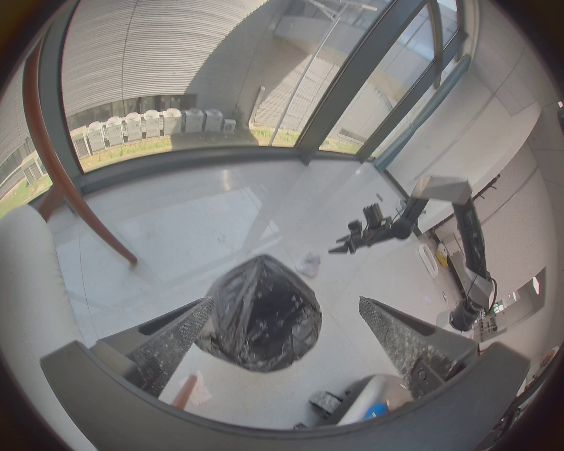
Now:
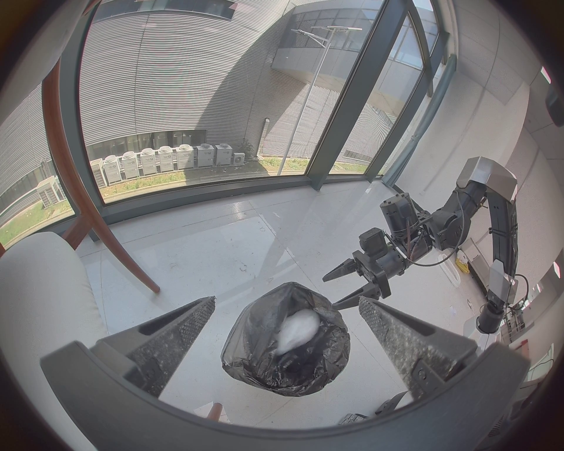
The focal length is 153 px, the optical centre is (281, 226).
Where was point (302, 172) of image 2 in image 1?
[292, 145]
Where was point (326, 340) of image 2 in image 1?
[297, 317]
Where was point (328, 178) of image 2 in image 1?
[318, 153]
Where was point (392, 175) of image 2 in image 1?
[384, 159]
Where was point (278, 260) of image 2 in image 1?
[260, 233]
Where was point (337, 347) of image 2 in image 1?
[306, 324]
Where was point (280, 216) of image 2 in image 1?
[266, 189]
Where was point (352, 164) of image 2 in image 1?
[347, 143]
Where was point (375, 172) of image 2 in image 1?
[368, 153]
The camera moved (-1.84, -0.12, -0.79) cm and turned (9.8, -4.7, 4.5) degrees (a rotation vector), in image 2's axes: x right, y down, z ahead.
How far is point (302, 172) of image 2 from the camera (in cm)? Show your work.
Match in image 1: (292, 145)
Lens distortion: too large to triangulate
Depth ≈ 126.3 cm
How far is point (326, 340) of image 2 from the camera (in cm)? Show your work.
Match in image 1: (297, 317)
Lens distortion: too large to triangulate
Depth ≈ 29.2 cm
